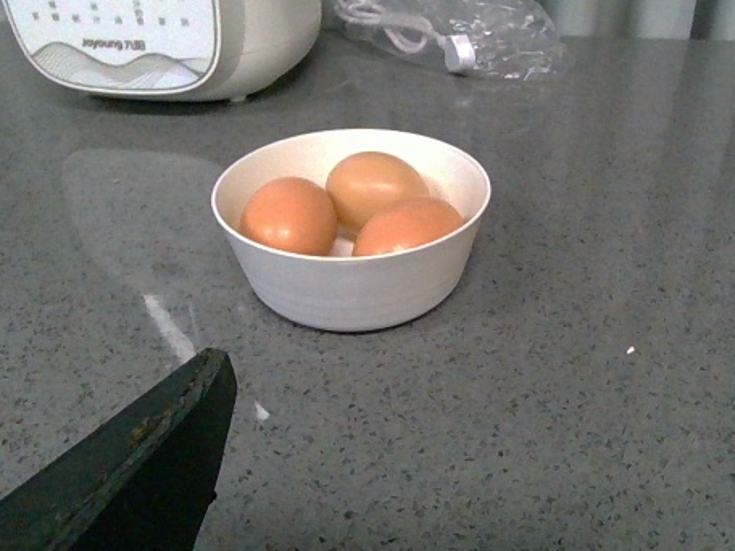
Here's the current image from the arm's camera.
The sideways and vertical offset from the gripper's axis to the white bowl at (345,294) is 4.1 centimeters left and 7.4 centimeters down.
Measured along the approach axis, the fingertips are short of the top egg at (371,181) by 18.9 centimeters.
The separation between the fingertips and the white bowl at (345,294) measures 14.8 centimeters.
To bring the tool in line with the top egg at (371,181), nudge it left.
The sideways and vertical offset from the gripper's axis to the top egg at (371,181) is 3.6 centimeters left and 6.0 centimeters down.
